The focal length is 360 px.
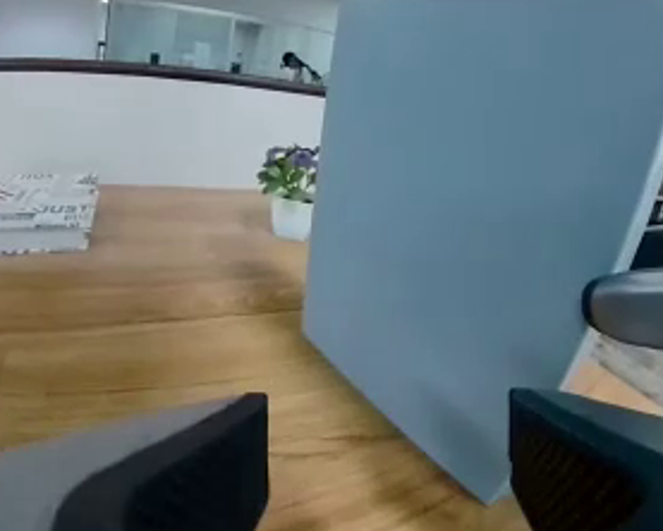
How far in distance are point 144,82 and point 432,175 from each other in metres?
0.656

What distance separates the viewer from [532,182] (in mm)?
151

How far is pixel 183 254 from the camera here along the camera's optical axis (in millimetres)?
480

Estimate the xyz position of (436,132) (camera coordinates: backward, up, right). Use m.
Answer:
(-0.191, 0.076, 0.060)

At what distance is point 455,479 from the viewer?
0.236 m

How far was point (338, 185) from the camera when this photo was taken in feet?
0.904

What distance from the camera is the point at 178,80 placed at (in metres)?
0.631

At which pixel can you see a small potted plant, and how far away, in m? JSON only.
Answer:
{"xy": [288, 185], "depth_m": 0.527}

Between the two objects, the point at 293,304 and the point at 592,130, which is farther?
the point at 293,304

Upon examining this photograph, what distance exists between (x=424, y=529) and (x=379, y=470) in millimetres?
52

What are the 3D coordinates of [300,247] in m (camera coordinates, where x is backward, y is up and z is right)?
(-0.562, 0.027, -0.049)

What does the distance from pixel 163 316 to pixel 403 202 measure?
273mm

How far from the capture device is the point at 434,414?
0.773ft

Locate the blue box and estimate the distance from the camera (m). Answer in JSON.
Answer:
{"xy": [496, 209], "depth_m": 0.170}

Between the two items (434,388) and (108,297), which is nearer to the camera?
(434,388)

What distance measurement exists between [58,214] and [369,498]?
1.650 ft

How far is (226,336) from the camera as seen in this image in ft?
1.154

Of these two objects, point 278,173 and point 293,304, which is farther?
point 278,173

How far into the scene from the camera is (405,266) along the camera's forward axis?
0.232m
